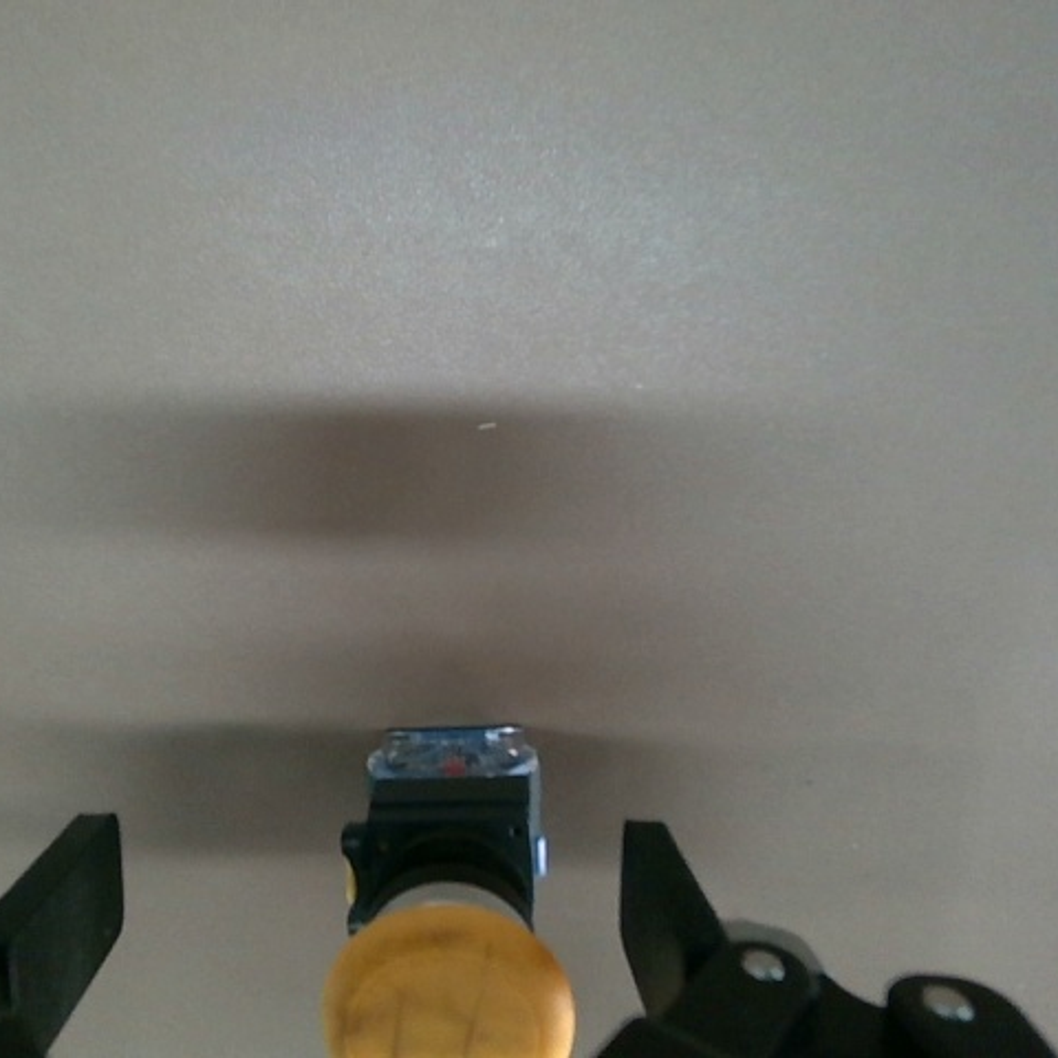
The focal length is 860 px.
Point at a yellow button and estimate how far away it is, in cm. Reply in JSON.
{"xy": [437, 979], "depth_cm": 12.2}
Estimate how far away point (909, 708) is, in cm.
19.5
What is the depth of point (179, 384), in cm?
18.7
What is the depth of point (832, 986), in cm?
10.6
